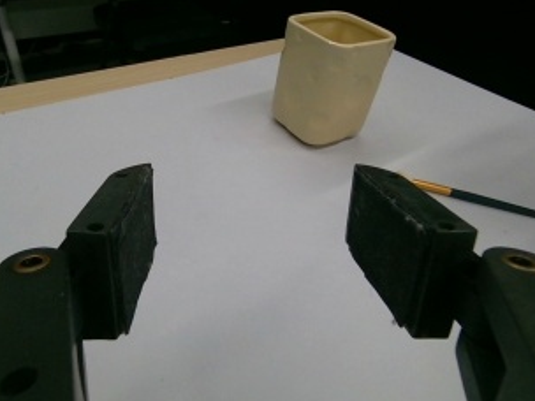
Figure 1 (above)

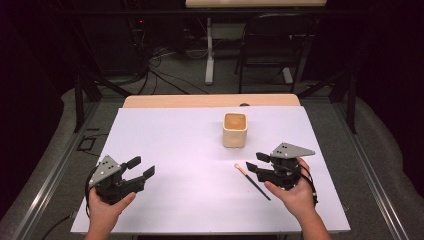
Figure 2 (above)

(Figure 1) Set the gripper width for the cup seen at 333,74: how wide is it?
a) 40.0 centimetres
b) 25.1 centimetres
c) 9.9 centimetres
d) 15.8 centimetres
c
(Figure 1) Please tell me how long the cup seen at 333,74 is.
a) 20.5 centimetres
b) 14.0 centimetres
b
